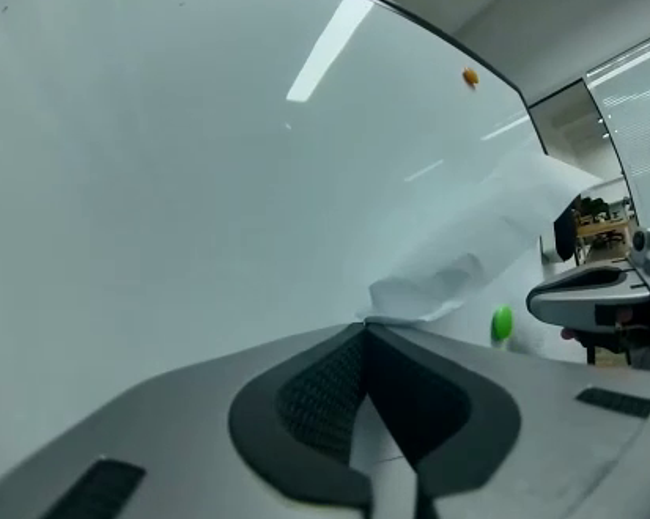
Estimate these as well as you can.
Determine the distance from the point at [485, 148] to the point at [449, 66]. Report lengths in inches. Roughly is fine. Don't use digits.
five inches
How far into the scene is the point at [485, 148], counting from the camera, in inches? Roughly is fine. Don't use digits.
eight inches
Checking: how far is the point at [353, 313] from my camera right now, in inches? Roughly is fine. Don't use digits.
five inches
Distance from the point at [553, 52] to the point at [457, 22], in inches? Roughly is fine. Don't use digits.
forty-two inches
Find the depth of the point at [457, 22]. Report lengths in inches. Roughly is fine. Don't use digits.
fifty-seven inches
